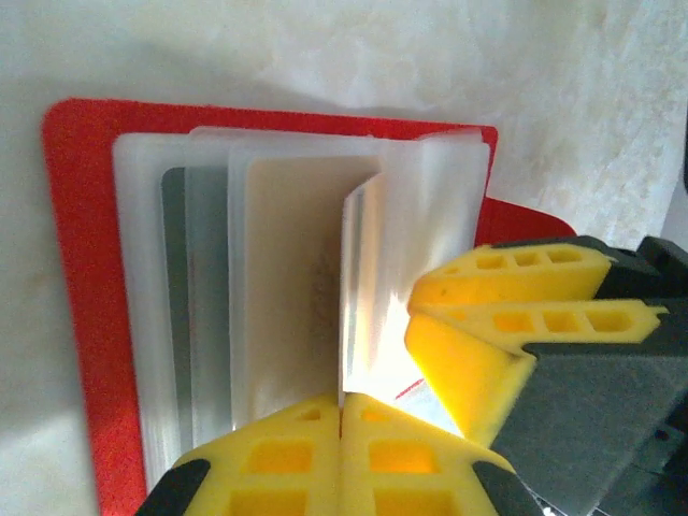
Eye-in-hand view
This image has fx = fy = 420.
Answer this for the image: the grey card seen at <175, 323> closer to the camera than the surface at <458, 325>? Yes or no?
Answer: Yes.
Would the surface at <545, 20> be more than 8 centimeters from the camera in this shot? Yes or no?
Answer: Yes.
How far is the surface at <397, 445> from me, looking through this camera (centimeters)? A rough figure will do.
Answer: 7 centimeters.
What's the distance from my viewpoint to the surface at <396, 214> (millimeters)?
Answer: 136 millimeters.
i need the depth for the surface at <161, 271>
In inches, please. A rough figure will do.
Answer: 3 inches.
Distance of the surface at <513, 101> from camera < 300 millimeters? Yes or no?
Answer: Yes.
